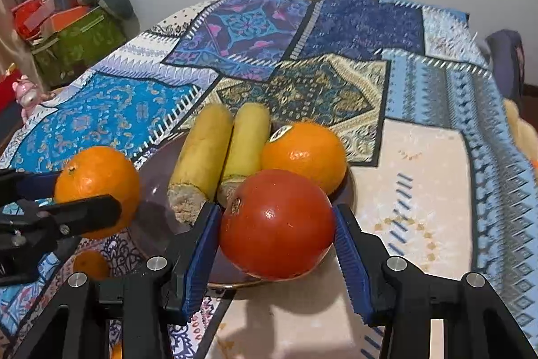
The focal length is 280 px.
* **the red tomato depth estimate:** 99 millimeters
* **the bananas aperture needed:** 35 millimeters
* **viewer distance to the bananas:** 196 millimeters
